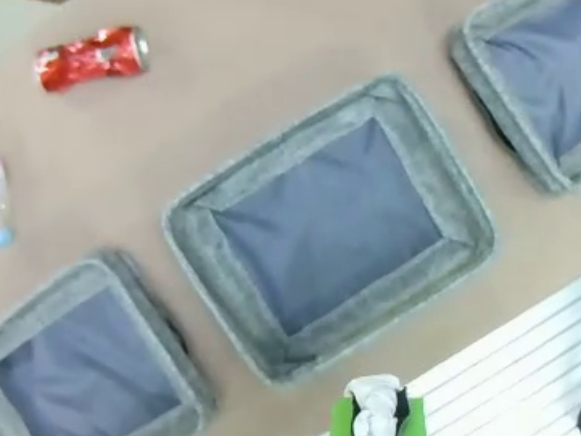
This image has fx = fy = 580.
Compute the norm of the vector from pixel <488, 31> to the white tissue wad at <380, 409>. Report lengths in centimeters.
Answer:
57.0 cm
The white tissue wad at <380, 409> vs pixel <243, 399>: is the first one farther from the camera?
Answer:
No
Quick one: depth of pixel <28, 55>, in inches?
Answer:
25.5 in
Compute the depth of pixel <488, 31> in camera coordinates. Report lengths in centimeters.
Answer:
60.4 cm
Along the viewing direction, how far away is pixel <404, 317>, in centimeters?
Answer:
56.2 cm
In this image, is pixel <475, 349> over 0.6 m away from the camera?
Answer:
Yes
